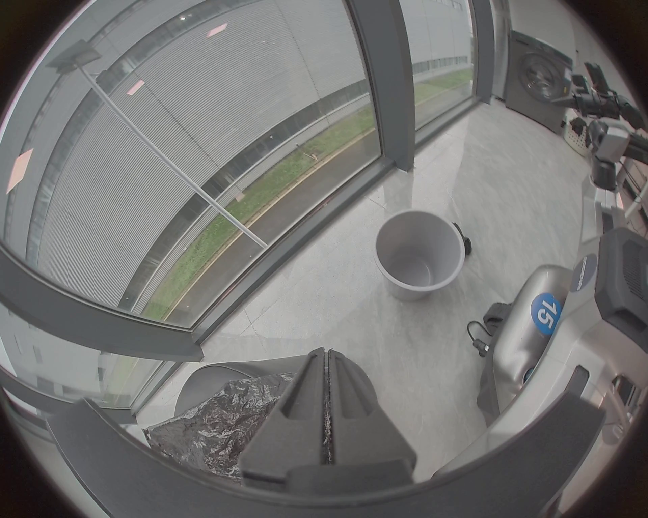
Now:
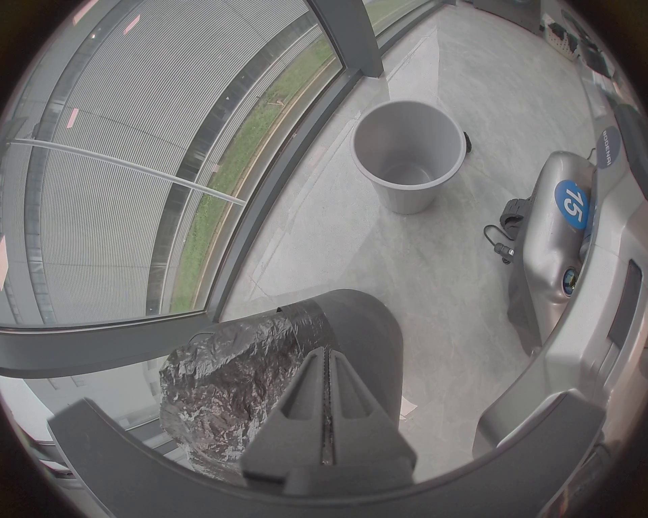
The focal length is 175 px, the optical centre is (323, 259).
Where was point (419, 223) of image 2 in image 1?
[412, 310]
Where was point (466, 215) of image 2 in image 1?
[455, 310]
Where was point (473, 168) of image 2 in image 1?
[468, 269]
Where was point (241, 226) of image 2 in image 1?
[254, 267]
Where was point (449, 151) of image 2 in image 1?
[450, 259]
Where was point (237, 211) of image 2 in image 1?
[255, 253]
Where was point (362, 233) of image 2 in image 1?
[362, 307]
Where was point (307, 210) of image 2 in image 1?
[318, 273]
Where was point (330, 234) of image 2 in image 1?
[333, 300]
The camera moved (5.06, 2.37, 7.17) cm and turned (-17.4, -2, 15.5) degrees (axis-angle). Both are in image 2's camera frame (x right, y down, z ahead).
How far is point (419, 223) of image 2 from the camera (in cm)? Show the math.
Match in image 1: (412, 310)
Lens distortion: too large to triangulate
Depth by eye ≈ 47.2 cm
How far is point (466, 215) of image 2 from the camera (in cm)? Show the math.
Match in image 1: (455, 310)
Lens distortion: too large to triangulate
Depth by eye ≈ 41.4 cm
